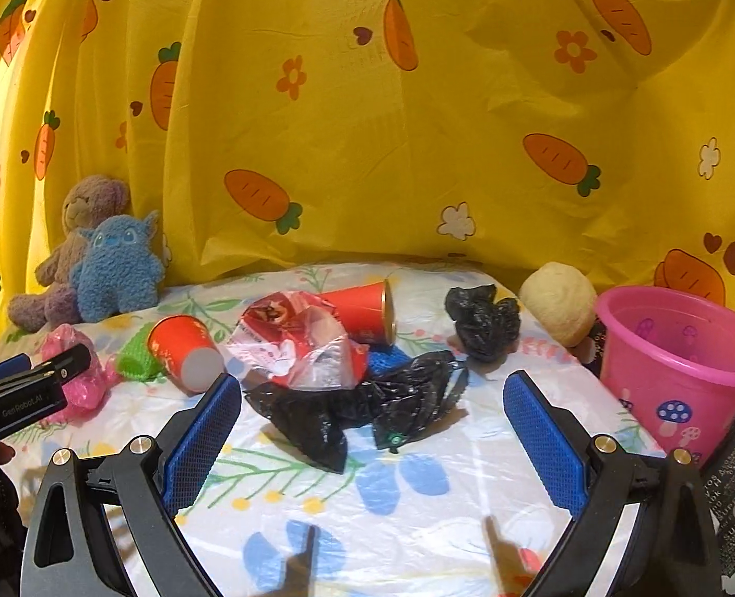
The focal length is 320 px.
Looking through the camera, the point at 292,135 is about 49.6 centimeters away.
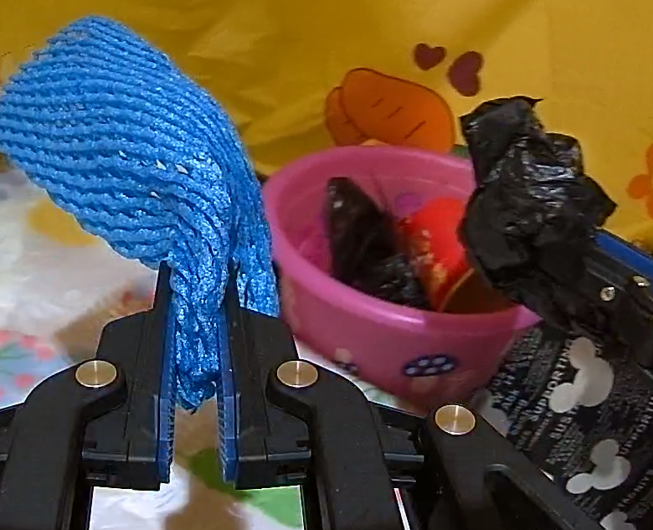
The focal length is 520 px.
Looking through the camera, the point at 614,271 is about 17.2 centimeters away.
